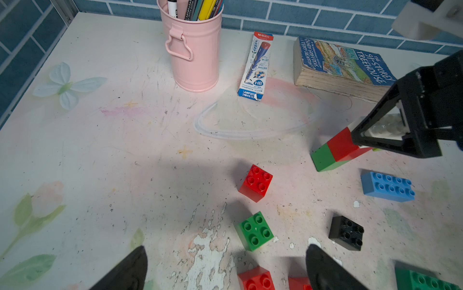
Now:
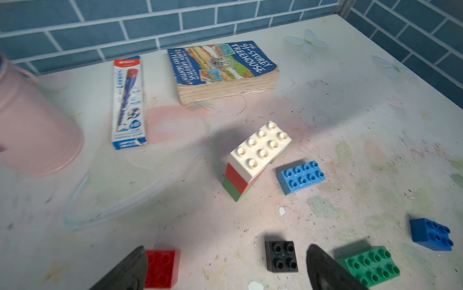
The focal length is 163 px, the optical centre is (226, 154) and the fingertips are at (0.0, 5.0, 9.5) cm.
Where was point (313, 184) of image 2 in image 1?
[397, 199]
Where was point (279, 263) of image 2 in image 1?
[346, 234]
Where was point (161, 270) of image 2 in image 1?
[263, 181]
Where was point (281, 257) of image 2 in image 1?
[348, 232]
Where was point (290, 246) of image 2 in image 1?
[360, 228]
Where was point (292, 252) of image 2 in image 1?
[360, 233]
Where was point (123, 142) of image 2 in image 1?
[246, 92]
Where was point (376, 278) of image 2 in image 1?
out of view
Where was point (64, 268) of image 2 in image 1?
[190, 152]
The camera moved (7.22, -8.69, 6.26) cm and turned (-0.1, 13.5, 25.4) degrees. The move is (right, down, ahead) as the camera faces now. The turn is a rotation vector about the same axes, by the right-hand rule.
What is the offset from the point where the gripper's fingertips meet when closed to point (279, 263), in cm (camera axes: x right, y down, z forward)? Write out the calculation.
Match in image 1: (346, 234)
Lens distortion: small
Without the rotation = (346, 234) rotated by (0.1, -13.5, -25.4) degrees = (314, 179)
Shift in y = 179 − 263 = -84 px
Pixels from centre = 179 − 154 = 25 px
Depth = (focal length × move down − pixels from centre × move ahead) / shift = (163 × (-8.69) − 25 × 6.26) / (-84) = (-1416.47 − 156.5) / (-84) = -1572.97 / (-84) = 18.7 cm
Right of the camera ≈ 6.2 cm
Down from the camera ≈ 11.6 cm
From the fingertips = (right, down, depth) − fingertips = (6.2, 11.6, 18.7) − (0.0, 5.0, 9.5) = (6.2, 6.6, 9.2) cm
Is that point where the fingertips would close? no
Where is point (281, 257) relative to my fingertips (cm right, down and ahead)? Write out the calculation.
Match in image 1: (348, 232)
Lens distortion: small
Without the rotation = (348, 232) rotated by (0.1, -13.5, -25.4) degrees = (314, 177)
Shift in y = 177 − 257 = -80 px
Pixels from centre = 177 − 154 = 23 px
Depth = (focal length × move down − pixels from centre × move ahead) / shift = (163 × (-8.69) − 23 × 6.26) / (-80) = (-1416.47 − 143.98) / (-80) = -1560.45 / (-80) = 19.5 cm
Right of the camera ≈ 6.6 cm
Down from the camera ≈ 11.5 cm
From the fingertips = (right, down, depth) − fingertips = (6.6, 11.5, 19.5) − (0.0, 5.0, 9.5) = (6.6, 6.5, 10.0) cm
Is that point where the fingertips would close? no
